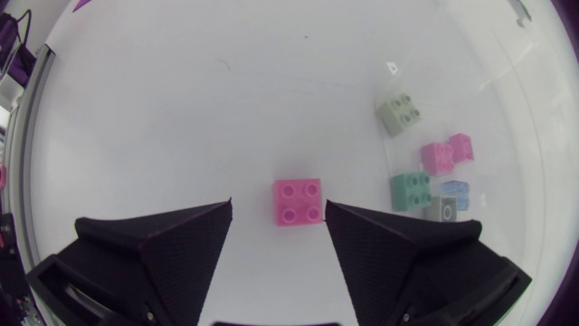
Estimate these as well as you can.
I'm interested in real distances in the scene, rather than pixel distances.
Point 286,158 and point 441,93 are 0.239 m apart.
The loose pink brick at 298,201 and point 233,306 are 0.100 m apart.
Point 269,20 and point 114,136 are 0.201 m apart.
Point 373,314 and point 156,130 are 0.189 m apart.
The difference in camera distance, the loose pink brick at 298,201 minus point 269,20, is -0.064 m.
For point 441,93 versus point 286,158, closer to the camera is point 286,158.
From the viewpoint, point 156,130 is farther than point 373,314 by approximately 0.095 m.
